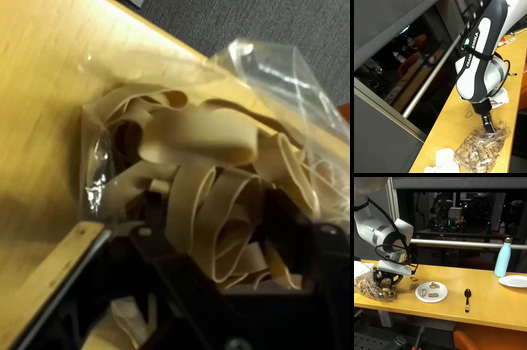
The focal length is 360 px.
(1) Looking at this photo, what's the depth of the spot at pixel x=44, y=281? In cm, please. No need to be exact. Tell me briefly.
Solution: The spot at pixel x=44, y=281 sits about 9 centimeters away.
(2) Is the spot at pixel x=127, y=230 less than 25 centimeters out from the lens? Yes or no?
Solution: yes
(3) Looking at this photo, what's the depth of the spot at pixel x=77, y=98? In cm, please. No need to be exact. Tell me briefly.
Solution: The camera is 17 centimeters from the spot at pixel x=77, y=98.
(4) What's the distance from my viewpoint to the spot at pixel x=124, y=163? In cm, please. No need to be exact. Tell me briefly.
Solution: 18 centimeters.
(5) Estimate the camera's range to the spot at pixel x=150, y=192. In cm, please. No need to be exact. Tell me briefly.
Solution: 16 centimeters.
